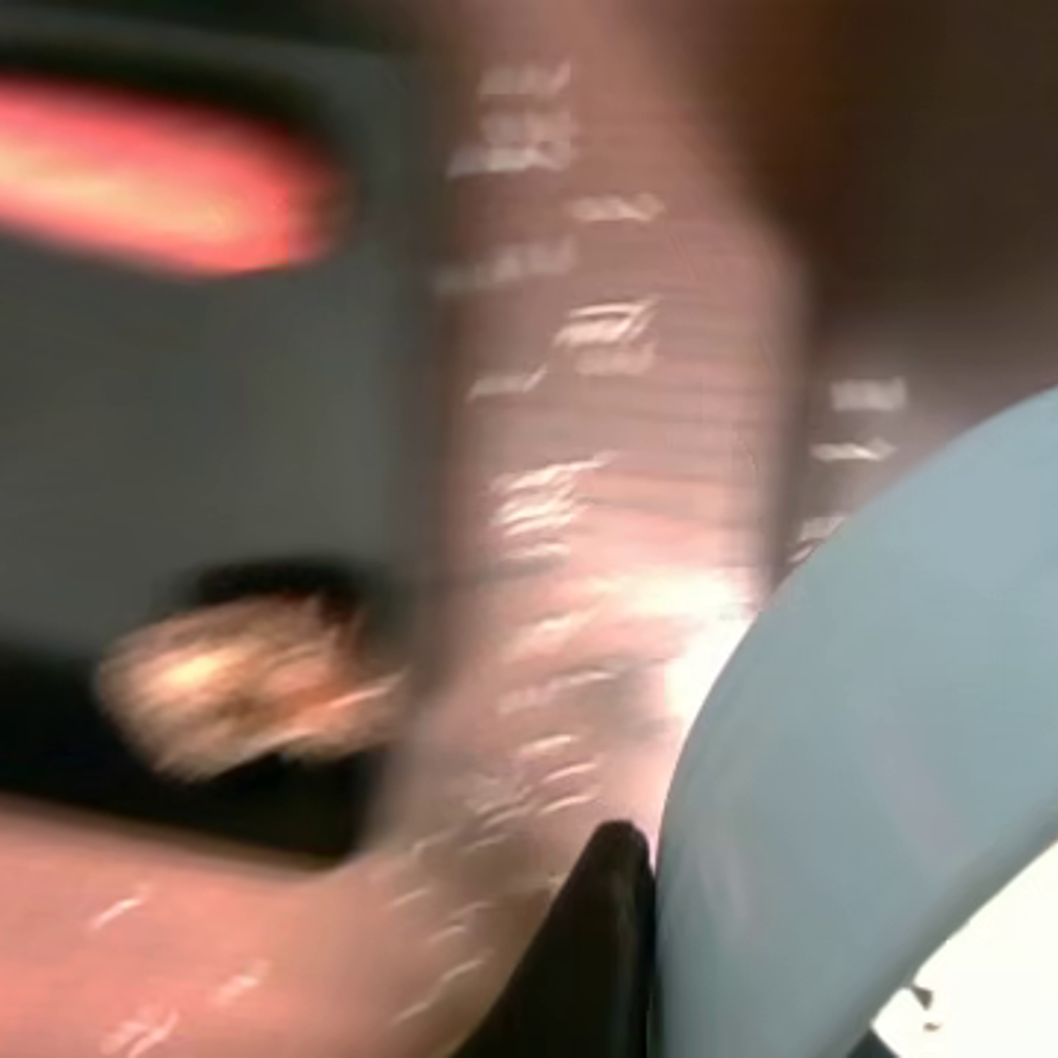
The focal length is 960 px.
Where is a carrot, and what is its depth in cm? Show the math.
Position in the image: (130, 177)
Edges: (10, 230), (40, 80)
Size in pixels = sqrt((40 - 10)^2 + (230 - 80)^2) = 153 px
True size: about 3.0 cm
Depth = focal length * true size / size in pixels = 960 * 3.0 / 153 = 18.8 cm
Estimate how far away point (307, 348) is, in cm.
21.6
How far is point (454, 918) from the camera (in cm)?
27.1
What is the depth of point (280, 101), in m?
0.20
